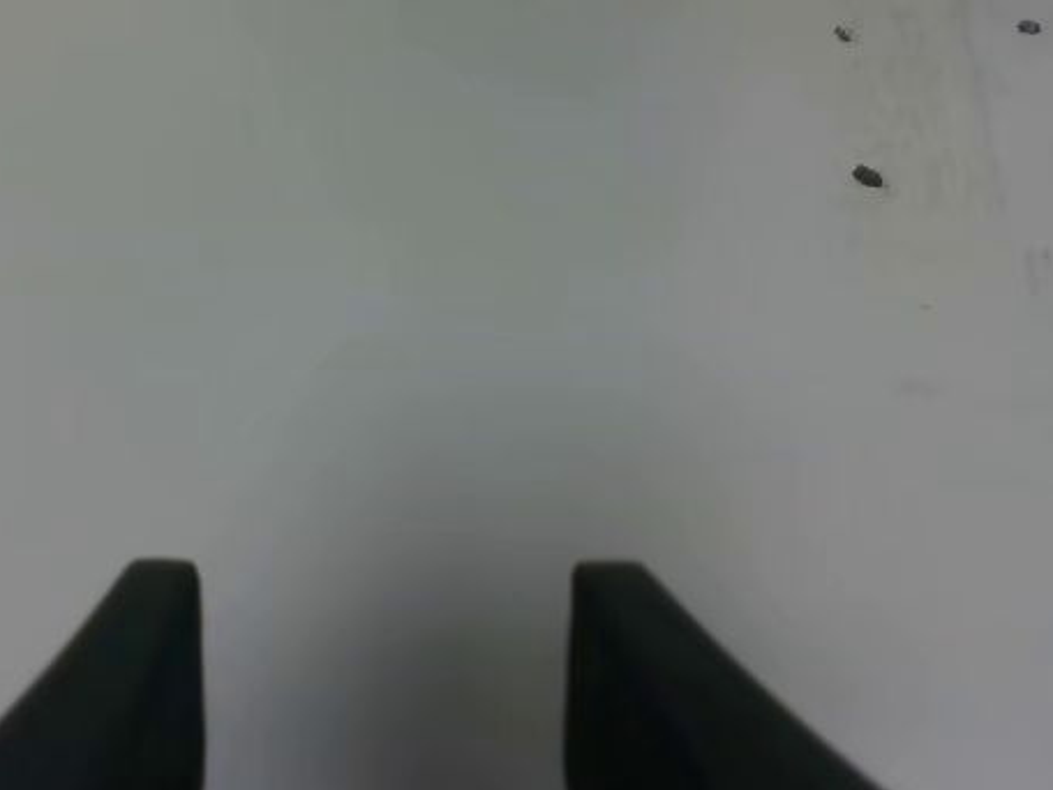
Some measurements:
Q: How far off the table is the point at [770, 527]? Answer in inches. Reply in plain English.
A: Relative to the table, the height of the point at [770, 527] is 0.0 in.
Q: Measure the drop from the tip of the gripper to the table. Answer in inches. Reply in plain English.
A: The fingertips are 8.9 in off the table.
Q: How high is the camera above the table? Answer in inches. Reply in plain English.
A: The lens's height over the table is 13.6 in.
